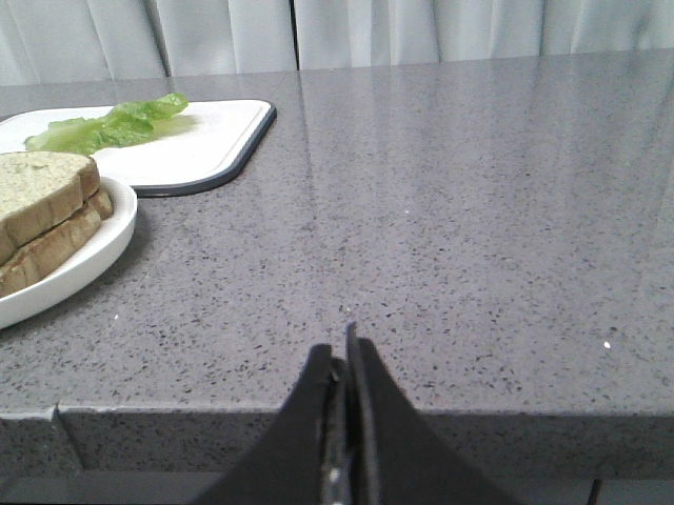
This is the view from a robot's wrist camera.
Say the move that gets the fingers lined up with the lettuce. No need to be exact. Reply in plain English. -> Before approaching the lettuce, the arm must first move 20cm left and 0cm up.
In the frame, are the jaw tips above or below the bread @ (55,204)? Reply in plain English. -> In the frame, the jaw tips are below the bread @ (55,204).
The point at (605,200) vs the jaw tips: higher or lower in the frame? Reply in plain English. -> In the frame, the point at (605,200) appears higher than the jaw tips.
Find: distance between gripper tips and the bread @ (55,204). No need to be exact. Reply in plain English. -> Distance from the fingertips to the bread @ (55,204): 25cm.
